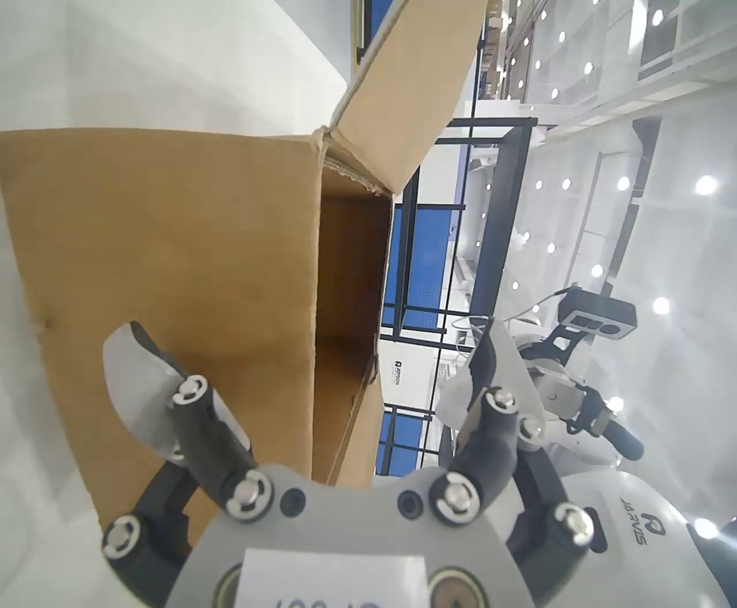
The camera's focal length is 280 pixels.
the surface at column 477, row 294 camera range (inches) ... 47.3
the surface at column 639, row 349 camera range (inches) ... 144.2
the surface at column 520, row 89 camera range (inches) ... 194.7
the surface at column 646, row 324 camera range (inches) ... 140.9
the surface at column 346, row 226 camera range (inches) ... 15.8
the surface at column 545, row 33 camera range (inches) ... 177.0
